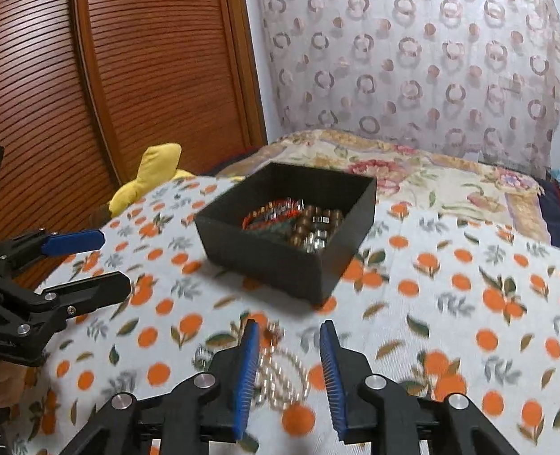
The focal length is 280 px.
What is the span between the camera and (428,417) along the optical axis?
5.6cm

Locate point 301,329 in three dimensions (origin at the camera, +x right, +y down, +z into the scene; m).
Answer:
(0.016, 0.075, 0.194)

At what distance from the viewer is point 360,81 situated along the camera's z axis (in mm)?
1755

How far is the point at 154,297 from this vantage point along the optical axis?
244mm

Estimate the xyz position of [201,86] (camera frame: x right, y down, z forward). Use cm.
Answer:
(-33.1, -60.7, 103.3)

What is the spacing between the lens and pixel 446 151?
1.699m

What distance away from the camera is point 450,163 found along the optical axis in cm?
105.8

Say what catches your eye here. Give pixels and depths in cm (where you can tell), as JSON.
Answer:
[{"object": "black box", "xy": [273, 264], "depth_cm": 20.9}, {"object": "louvered wooden wardrobe door", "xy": [45, 71]}, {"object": "pearl bracelet", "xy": [287, 378]}]

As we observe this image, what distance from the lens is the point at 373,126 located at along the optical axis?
189.8 centimetres

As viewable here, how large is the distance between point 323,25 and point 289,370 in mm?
2191

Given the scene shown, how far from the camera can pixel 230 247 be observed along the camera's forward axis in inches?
9.09

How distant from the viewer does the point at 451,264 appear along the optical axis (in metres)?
0.221

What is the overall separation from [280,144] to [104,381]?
1272 mm

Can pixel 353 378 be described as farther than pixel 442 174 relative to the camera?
No

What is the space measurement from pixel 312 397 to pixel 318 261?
89 mm

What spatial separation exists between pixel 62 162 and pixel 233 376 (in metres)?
0.904

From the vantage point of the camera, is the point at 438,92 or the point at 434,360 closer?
the point at 434,360

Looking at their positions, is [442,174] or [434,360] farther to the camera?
[442,174]
